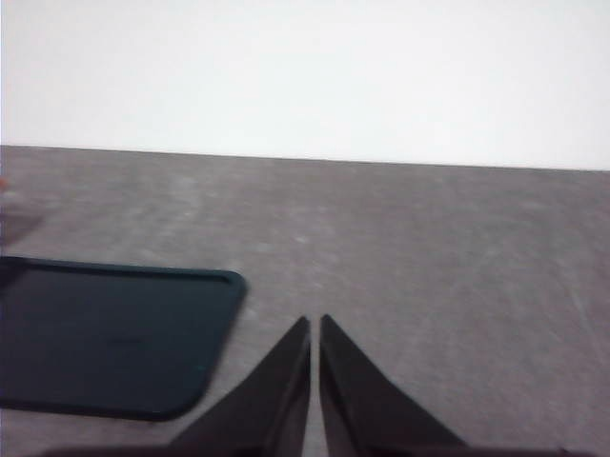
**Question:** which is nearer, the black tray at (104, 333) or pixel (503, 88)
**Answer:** the black tray at (104, 333)

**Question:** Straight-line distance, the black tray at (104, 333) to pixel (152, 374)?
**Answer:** 0.067 m

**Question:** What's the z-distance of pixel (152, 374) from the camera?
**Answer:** 0.307 m

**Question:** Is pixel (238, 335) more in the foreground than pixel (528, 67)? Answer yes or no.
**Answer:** yes

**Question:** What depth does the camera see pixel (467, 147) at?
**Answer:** 0.694 m

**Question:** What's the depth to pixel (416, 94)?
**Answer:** 0.665 m

